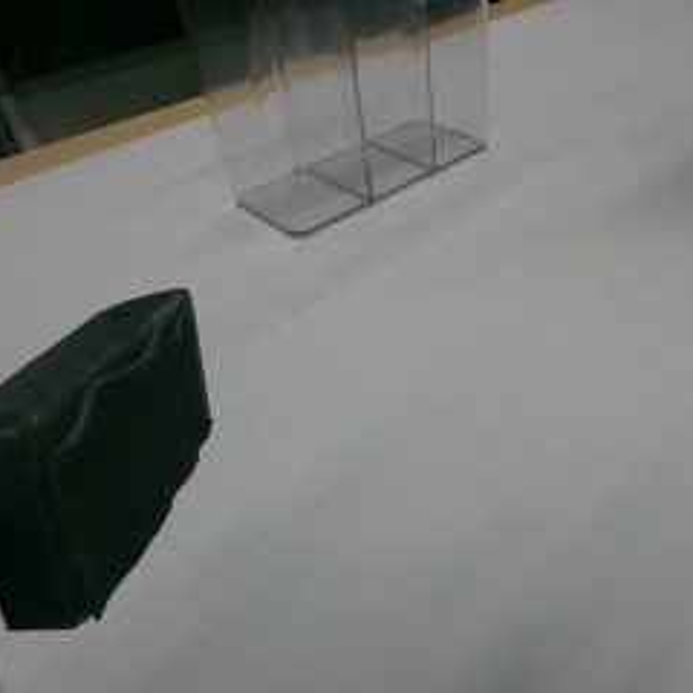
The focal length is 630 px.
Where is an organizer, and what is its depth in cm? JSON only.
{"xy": [345, 79], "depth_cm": 25.7}
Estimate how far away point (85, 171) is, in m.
0.355
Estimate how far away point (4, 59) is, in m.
1.366
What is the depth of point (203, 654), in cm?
14.2
